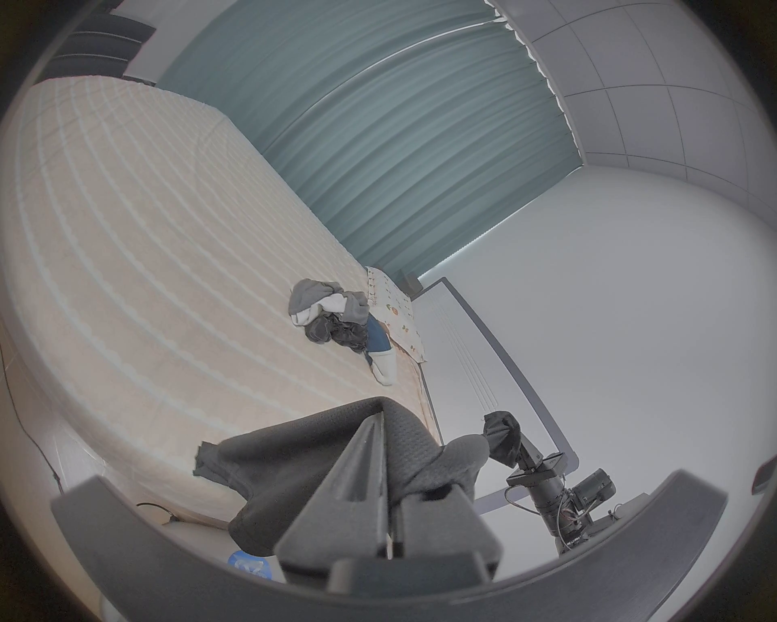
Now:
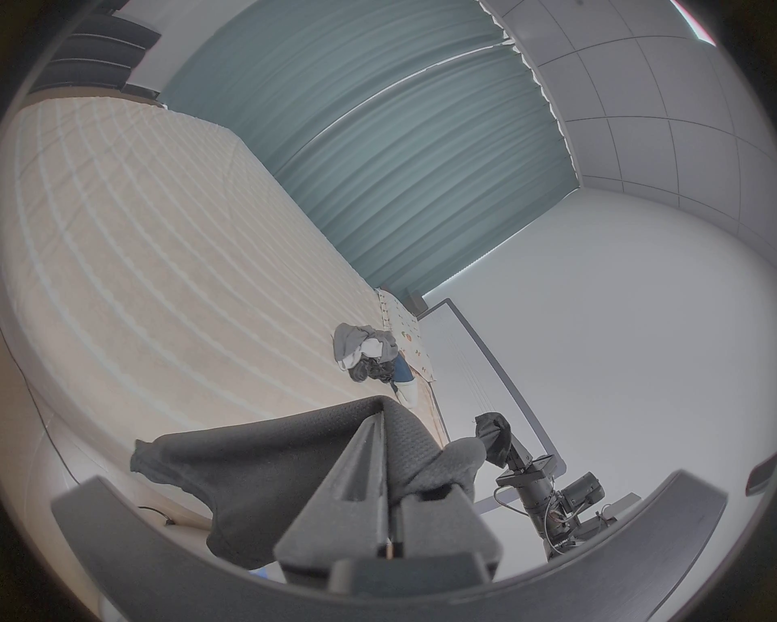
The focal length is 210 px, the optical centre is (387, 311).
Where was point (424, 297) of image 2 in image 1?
[420, 278]
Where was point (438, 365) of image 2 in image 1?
[430, 345]
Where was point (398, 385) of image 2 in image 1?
[373, 356]
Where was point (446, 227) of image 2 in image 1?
[441, 204]
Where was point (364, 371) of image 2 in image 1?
[322, 330]
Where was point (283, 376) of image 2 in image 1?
[206, 310]
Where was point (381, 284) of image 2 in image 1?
[373, 264]
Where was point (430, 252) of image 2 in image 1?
[425, 230]
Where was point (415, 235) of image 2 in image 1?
[408, 211]
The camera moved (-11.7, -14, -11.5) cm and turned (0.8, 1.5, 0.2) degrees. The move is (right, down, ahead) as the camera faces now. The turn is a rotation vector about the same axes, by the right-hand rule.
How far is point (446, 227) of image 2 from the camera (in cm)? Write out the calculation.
Match in image 1: (441, 204)
Lens distortion: too large to triangulate
Depth by eye: about 179.3 cm
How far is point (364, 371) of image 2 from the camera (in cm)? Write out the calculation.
Match in image 1: (322, 330)
Lens distortion: small
Corrected for the turn = (322, 330) rotated by (-0.8, -1.5, -0.2) degrees = (316, 333)
Parallax in x = 316 - 364 = -48 px
Pixels from centre = 316 - 387 = -71 px
Depth = (focal length * move right - pixels from centre * move ahead) / parallax = (210 * (-11.7) - (-71) * (-11.5)) / (-48) = (-2457 - 816.5) / (-48) = -3273.5 / (-48) = 68.2 cm
